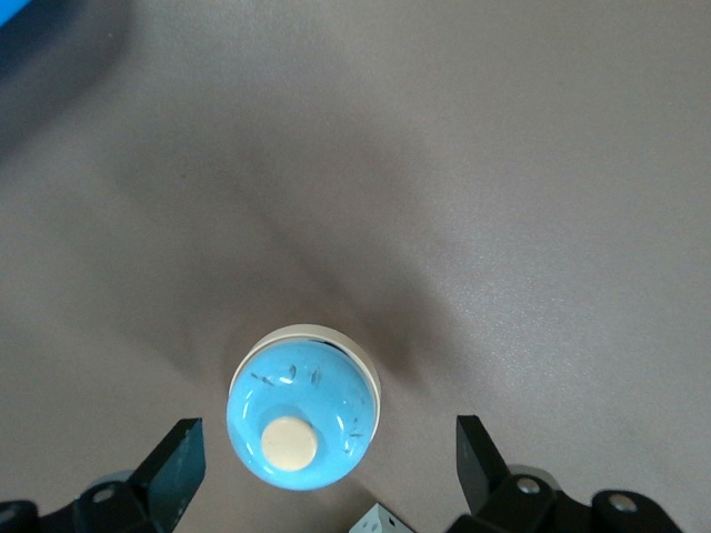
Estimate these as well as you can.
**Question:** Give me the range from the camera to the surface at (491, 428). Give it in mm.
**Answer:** 190mm

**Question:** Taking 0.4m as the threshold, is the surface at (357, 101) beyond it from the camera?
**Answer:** no

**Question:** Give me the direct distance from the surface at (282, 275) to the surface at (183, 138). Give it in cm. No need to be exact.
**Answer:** 7cm

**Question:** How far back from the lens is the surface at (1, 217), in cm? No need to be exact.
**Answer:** 19cm

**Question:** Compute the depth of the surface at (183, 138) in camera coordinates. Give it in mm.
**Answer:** 179mm

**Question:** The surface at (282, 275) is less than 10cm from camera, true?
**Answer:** no

